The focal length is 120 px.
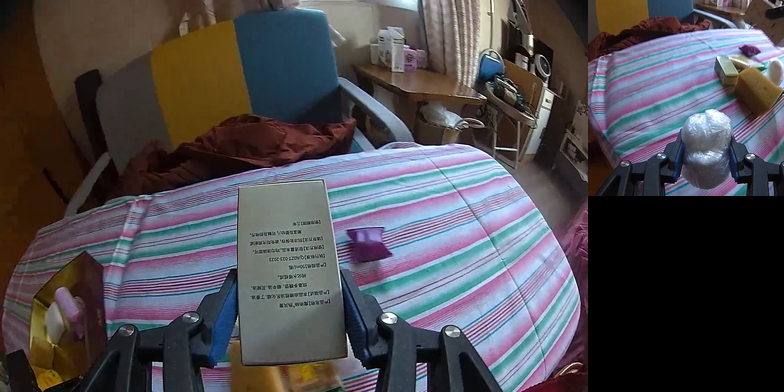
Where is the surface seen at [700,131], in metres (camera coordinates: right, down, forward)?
(0.011, 0.026, 0.094)

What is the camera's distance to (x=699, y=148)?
88 mm

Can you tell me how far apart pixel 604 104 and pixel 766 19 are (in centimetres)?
35.0

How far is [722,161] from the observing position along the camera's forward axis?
0.273 ft

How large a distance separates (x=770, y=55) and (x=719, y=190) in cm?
46.1

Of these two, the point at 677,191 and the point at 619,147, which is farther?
the point at 619,147

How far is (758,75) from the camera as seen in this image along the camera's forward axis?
0.188 metres

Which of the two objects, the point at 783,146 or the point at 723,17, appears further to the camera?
the point at 723,17

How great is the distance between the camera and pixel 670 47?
1.179 ft

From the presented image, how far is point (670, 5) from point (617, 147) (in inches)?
38.37

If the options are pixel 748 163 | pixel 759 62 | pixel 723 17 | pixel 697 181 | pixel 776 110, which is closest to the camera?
pixel 748 163

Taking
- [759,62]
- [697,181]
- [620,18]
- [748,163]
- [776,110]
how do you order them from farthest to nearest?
[620,18] > [759,62] > [776,110] > [697,181] > [748,163]

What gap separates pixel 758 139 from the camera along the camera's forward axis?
0.532ft

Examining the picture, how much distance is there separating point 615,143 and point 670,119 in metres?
0.102

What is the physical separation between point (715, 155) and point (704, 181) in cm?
2.6

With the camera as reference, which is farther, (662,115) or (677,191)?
(662,115)

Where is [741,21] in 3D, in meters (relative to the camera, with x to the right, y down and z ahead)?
(0.492, -0.724, 0.911)

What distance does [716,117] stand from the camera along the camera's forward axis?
101 mm

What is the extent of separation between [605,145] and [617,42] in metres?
0.470

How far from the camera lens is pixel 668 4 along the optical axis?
74.1 centimetres

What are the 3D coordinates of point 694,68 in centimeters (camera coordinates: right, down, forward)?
(1.8, -6.9, 28.7)

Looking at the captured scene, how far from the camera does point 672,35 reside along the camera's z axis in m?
0.426

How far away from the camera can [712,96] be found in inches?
8.98
